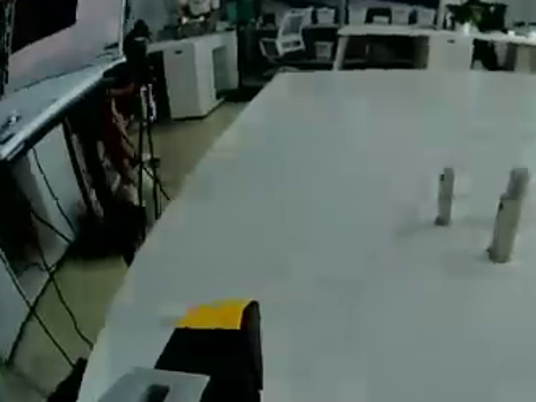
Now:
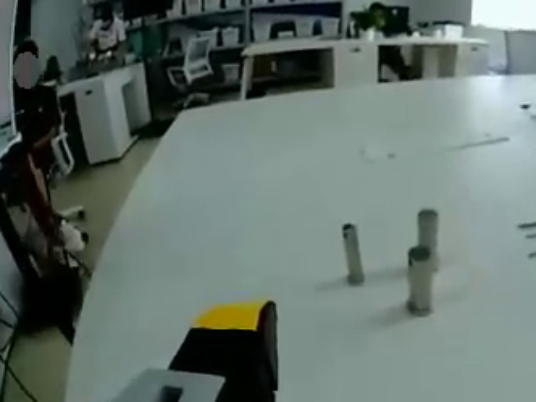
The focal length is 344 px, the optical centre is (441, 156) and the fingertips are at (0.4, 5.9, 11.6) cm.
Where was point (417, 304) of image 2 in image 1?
[498, 251]
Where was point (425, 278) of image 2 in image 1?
[509, 229]
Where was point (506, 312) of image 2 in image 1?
out of view
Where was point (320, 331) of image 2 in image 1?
[402, 261]
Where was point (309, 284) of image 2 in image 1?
[393, 223]
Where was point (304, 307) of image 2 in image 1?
[387, 241]
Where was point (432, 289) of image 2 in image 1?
[513, 242]
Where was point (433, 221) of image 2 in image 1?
[524, 180]
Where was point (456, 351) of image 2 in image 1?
[528, 296]
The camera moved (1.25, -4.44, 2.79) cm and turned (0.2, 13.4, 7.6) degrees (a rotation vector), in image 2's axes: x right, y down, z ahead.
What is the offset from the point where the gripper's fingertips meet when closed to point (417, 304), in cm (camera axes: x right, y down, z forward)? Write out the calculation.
Same point in image 1: (498, 251)
Lens distortion: too large to triangulate
Estimated depth ≈ 27.7 cm
Right of the camera ≈ -2.1 cm
Down from the camera ≈ 12.8 cm
Offset = (right, down, depth) - fingertips = (-2.1, 12.8, 27.7) - (0.4, 5.9, 11.6) = (-2.5, 6.9, 16.1) cm
Between the fingers? no
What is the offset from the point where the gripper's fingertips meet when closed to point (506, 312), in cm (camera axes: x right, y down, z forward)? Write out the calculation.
Same point in image 1: out of view, so can't triangulate
Estimated depth ≈ 28.3 cm
Right of the camera ≈ 5.8 cm
Down from the camera ≈ 14.0 cm
Offset = (right, down, depth) - fingertips = (5.8, 14.0, 28.3) - (0.4, 5.9, 11.6) = (5.4, 8.1, 16.7) cm
Between the fingers? no
